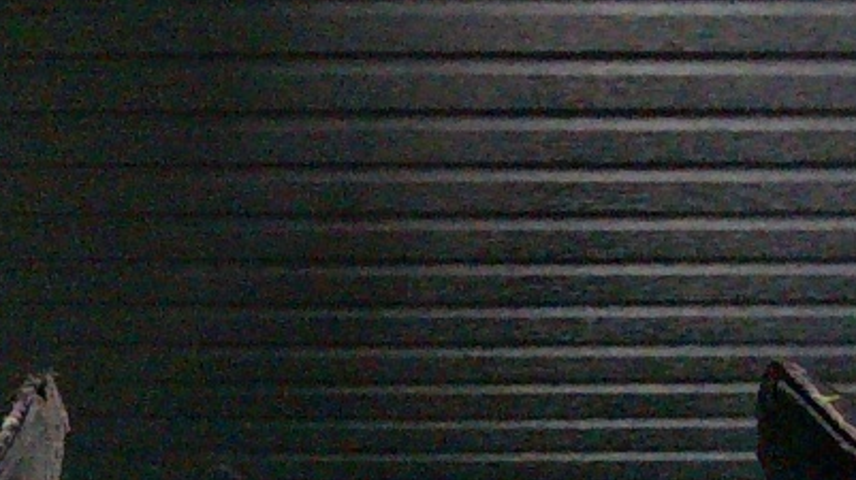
**am I lined up on the checkout located at (353, 60) to within 0.03m
(yes/no)**
No.

